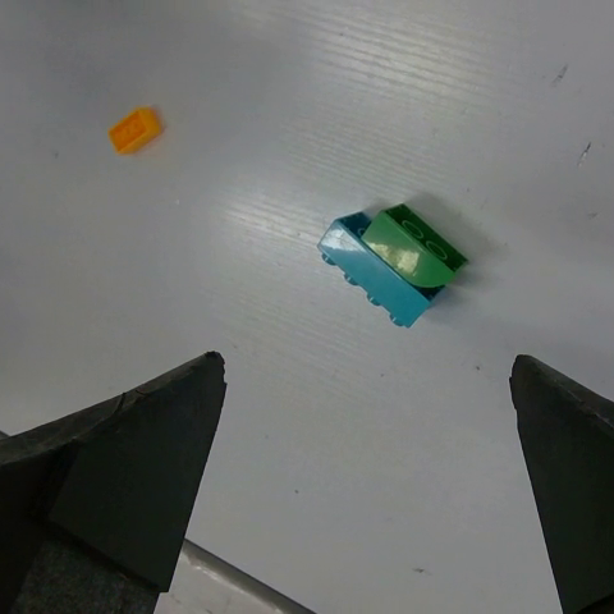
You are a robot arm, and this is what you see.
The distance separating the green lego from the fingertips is 10 cm.
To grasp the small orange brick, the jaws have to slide left.
